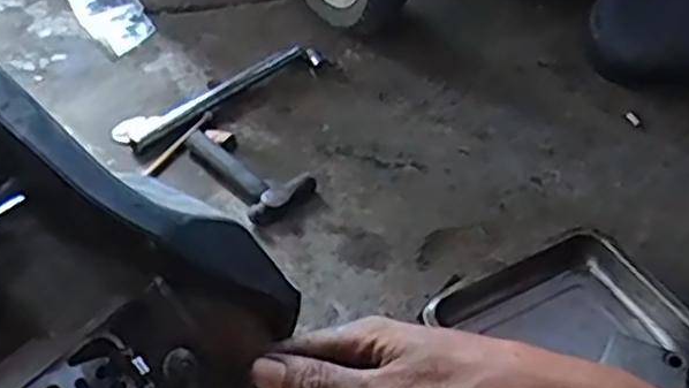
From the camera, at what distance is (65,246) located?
1.193 ft

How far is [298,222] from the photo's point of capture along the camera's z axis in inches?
42.01

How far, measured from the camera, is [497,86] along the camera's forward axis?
1.254 m

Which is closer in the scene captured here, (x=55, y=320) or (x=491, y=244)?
(x=55, y=320)

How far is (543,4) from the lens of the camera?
1424mm

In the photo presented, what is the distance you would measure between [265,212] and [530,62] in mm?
559

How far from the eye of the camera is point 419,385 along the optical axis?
0.322 metres

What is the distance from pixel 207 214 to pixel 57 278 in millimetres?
74

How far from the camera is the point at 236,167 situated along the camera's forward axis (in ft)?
3.638

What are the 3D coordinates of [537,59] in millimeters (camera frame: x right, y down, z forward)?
(332, -232, 1342)

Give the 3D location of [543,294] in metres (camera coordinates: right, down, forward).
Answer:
(0.253, 0.128, 0.990)

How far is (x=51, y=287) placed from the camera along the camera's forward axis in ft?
1.173

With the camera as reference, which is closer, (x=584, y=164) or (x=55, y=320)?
(x=55, y=320)

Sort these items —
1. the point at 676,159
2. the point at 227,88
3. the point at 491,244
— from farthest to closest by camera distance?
1. the point at 227,88
2. the point at 676,159
3. the point at 491,244

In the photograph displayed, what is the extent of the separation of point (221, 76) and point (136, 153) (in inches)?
8.74

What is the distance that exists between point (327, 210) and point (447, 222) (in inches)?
6.59

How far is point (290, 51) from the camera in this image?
50.80 inches

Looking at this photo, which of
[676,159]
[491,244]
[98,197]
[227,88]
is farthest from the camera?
[227,88]

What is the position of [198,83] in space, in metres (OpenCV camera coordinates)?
(-0.236, -0.179, 1.272)

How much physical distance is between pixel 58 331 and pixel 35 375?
2.6 cm

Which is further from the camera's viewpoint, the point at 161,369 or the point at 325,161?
the point at 325,161

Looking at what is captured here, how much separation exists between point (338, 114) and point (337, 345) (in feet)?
2.943

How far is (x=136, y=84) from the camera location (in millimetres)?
1281
